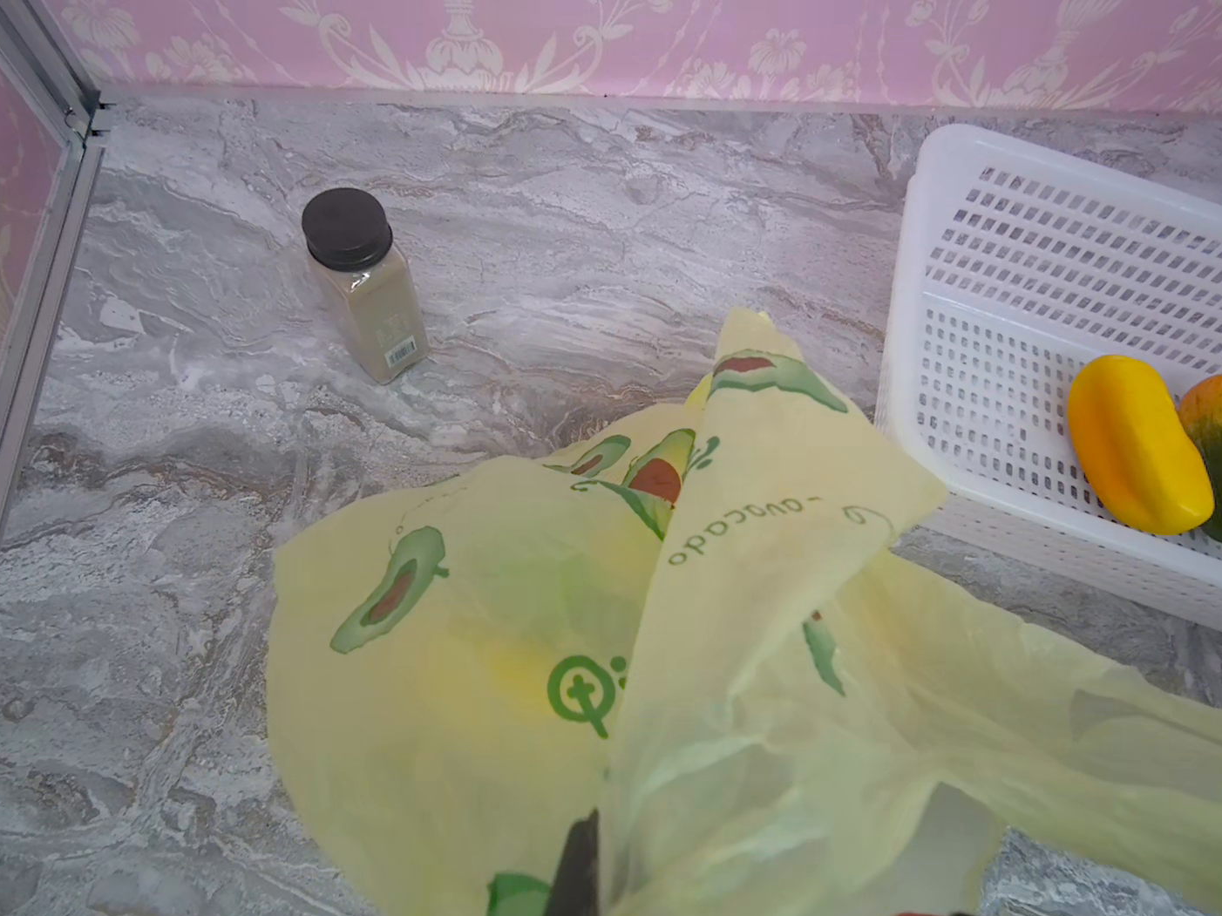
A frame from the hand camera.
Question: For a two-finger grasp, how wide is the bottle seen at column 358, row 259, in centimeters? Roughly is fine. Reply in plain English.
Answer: The width across the bottle seen at column 358, row 259 works out to 5 cm.

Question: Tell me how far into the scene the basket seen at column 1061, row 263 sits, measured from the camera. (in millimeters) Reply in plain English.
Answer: The depth of the basket seen at column 1061, row 263 is 431 mm.

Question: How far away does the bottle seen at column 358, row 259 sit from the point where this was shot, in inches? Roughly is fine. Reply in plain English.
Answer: From the lens, the bottle seen at column 358, row 259 is about 12 in away.

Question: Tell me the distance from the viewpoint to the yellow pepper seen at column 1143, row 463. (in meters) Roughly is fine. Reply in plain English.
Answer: The depth of the yellow pepper seen at column 1143, row 463 is 0.38 m.

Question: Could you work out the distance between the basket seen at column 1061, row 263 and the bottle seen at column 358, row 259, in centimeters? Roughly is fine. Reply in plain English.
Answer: The distance separating the basket seen at column 1061, row 263 and the bottle seen at column 358, row 259 is roughly 48 cm.

